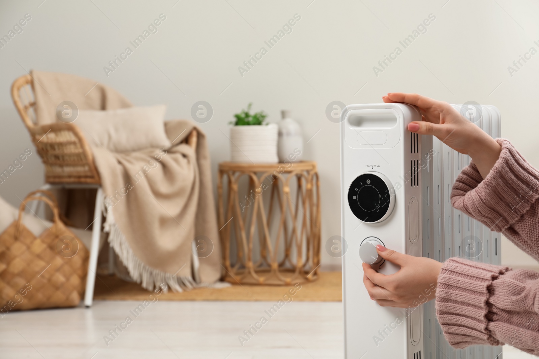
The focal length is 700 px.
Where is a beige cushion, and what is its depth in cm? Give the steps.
Location: (125, 127)
Edges: (73, 122), (164, 129)
Apparent span = √((164 - 73)² + (129 - 122)²) = 91 px
True span ≈ 31.9 cm
Depth = focal length · true span / apparent span = 700 · 31.9 / 91 = 245.4 cm
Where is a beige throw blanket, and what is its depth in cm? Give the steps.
Location: (148, 192)
Edges: (66, 74), (210, 282)
Apparent span = √((210 - 66)² + (282 - 74)²) = 253 px
True span ≈ 85.9 cm
Depth = focal length · true span / apparent span = 700 · 85.9 / 253 = 237.7 cm
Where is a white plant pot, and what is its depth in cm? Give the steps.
Location: (254, 143)
Edges: (230, 145), (276, 142)
Apparent span = √((276 - 230)² + (145 - 142)²) = 46 px
True span ≈ 16.5 cm
Depth = focal length · true span / apparent span = 700 · 16.5 / 46 = 251.1 cm
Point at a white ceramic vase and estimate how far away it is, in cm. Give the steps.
Location: (289, 139)
Edges: (287, 111), (291, 161)
Apparent span = √((291 - 287)² + (161 - 111)²) = 50 px
True span ≈ 18.5 cm
Depth = focal length · true span / apparent span = 700 · 18.5 / 50 = 259.0 cm
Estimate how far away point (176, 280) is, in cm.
238.8
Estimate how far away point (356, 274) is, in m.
1.397
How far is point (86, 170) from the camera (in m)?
2.220
